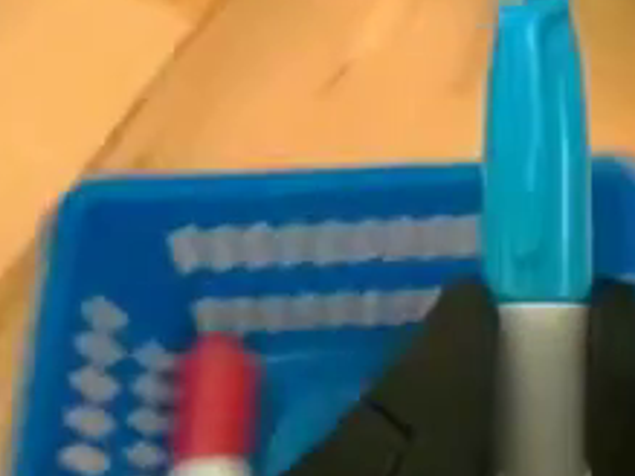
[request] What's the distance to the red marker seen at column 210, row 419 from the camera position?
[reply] 7.9 inches.
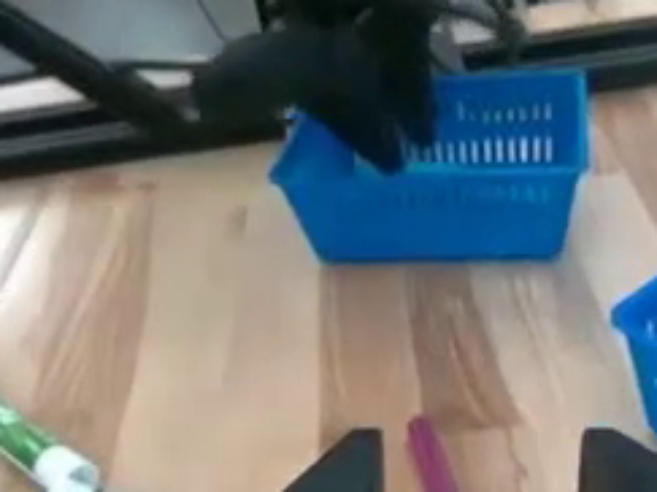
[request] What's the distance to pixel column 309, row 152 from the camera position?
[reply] 18.4 inches.
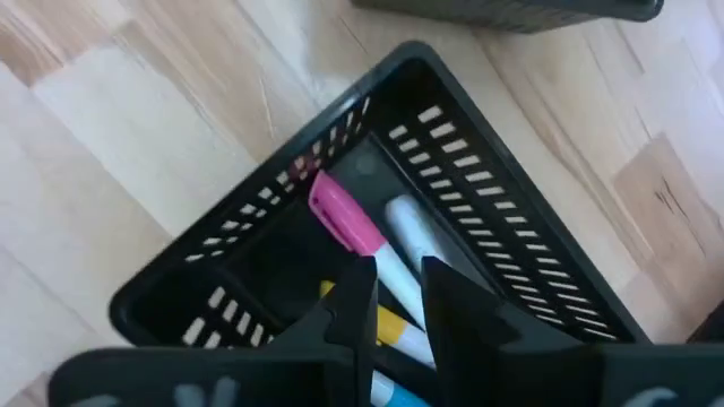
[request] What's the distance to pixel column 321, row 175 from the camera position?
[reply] 5.6 inches.
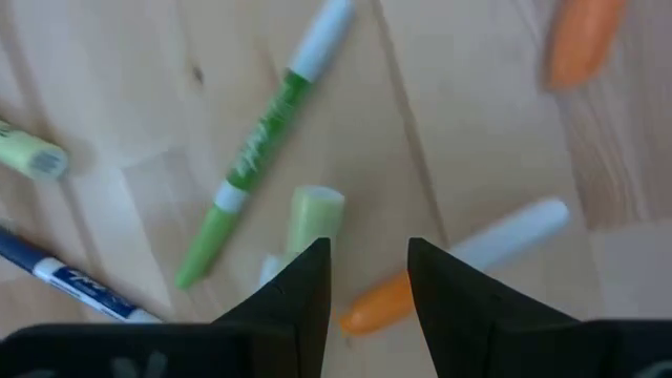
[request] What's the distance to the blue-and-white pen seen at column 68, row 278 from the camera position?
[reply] 6.7 inches.
